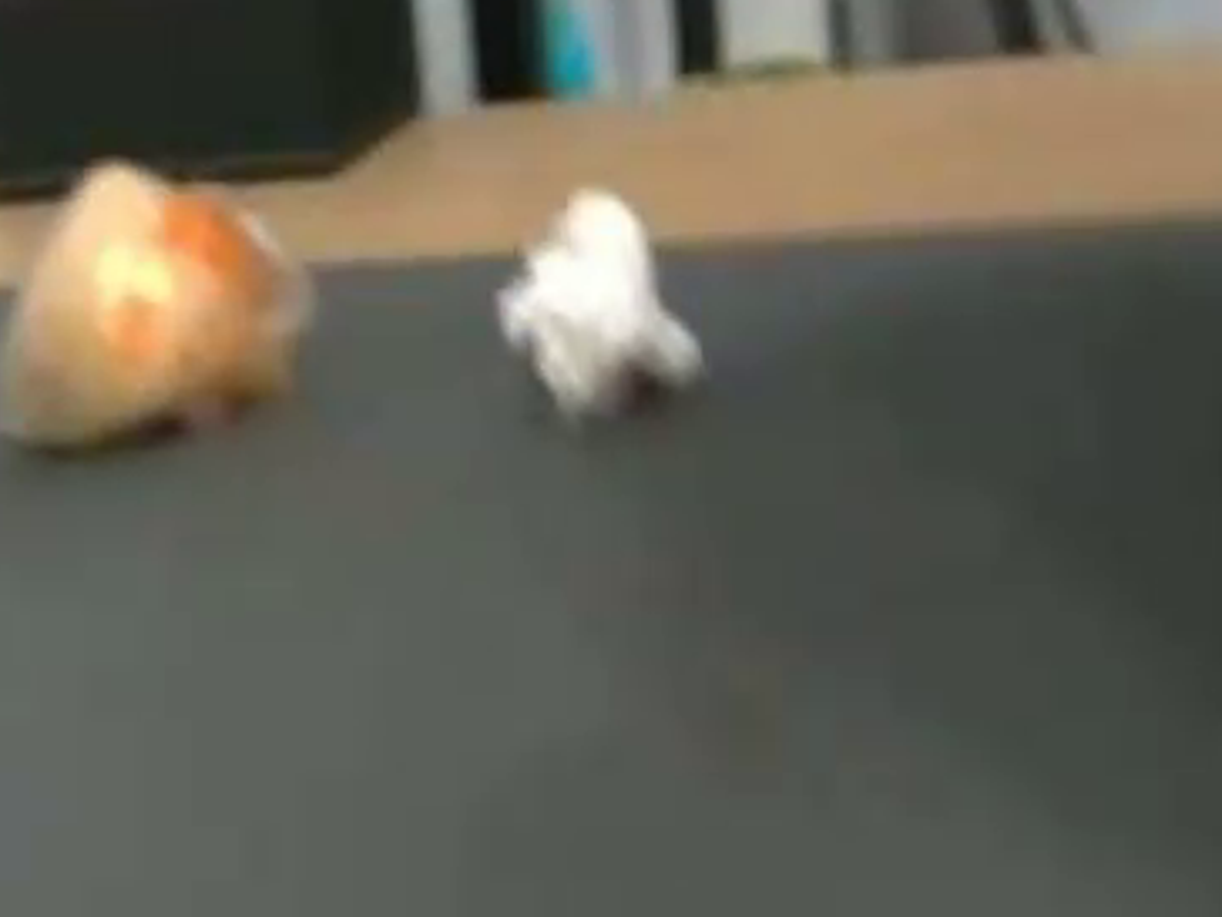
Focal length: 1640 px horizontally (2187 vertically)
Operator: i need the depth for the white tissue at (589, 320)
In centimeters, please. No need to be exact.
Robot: 45 cm.
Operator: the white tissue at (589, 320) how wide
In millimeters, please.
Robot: 42 mm.
